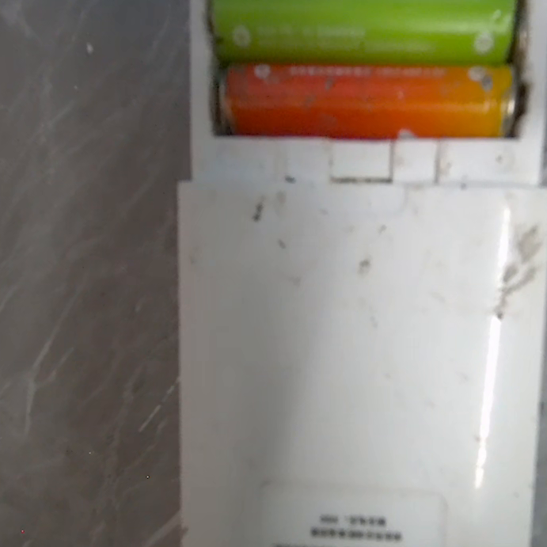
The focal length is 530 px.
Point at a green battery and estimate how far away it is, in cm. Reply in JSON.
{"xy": [275, 16], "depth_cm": 7.8}
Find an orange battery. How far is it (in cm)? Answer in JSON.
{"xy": [349, 102], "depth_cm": 7.8}
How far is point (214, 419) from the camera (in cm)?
8.4
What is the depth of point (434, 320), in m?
0.08
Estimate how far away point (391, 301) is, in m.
0.08
